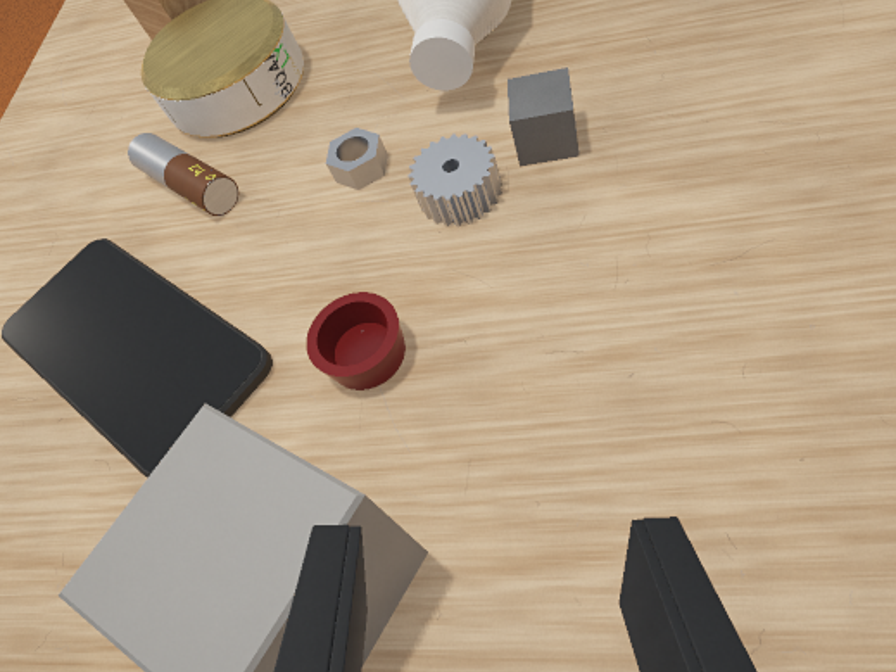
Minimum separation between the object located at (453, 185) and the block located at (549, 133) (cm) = 1.1
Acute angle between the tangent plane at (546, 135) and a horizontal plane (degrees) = 90
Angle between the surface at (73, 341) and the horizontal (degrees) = 0
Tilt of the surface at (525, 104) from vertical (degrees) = 90
